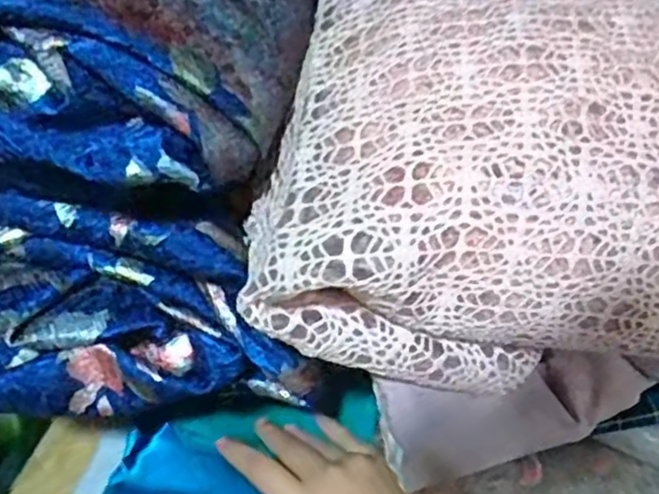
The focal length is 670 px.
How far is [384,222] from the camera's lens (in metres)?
0.243

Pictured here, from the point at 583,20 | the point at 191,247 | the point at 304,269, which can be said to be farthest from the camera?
the point at 191,247

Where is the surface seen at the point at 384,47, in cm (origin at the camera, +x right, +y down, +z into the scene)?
(2.4, -7.9, 29.2)

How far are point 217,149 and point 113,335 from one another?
10.9 centimetres

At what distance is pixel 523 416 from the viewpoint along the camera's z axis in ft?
1.022

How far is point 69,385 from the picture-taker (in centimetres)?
31.5

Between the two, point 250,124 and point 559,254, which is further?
point 250,124

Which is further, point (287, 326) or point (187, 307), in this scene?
point (187, 307)

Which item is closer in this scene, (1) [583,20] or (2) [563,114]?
(2) [563,114]

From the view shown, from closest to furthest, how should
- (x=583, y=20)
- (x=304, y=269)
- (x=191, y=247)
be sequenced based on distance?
(x=304, y=269) < (x=583, y=20) < (x=191, y=247)

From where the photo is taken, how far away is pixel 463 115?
0.262 metres

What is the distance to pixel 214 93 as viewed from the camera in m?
0.275

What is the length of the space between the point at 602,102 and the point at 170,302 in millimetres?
214

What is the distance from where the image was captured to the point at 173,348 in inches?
13.56

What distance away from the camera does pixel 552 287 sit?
25.5cm

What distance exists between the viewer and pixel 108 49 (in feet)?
0.858

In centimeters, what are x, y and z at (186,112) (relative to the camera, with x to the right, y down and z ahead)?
(-5.2, -4.7, 26.8)

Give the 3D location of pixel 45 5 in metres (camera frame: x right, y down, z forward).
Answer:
(-0.096, -0.079, 0.256)

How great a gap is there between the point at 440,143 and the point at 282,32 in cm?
9.9

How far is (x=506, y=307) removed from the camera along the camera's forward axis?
261 millimetres

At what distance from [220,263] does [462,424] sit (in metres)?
0.137

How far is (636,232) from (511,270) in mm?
47

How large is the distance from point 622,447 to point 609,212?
0.758 ft
